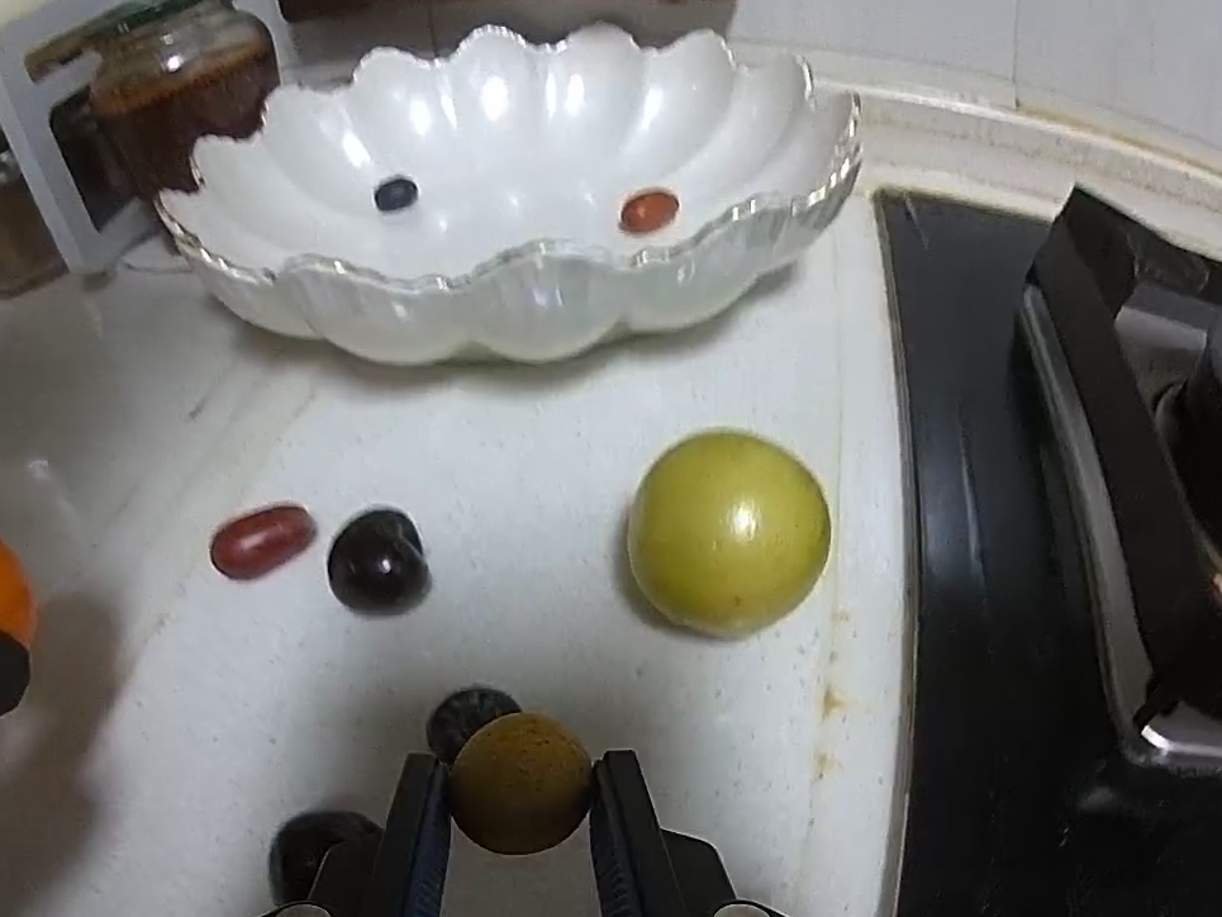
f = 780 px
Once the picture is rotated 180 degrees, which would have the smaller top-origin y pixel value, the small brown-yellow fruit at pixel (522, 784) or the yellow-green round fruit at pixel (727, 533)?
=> The small brown-yellow fruit.
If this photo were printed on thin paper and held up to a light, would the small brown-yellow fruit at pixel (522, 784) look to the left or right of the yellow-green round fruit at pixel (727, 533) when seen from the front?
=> Left.
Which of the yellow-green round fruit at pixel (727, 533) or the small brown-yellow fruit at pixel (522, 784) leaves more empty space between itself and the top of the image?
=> The small brown-yellow fruit.
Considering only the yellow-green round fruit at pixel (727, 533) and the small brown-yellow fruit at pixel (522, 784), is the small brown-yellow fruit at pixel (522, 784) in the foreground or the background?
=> The foreground.
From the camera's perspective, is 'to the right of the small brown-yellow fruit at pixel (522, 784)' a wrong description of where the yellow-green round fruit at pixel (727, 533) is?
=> No.
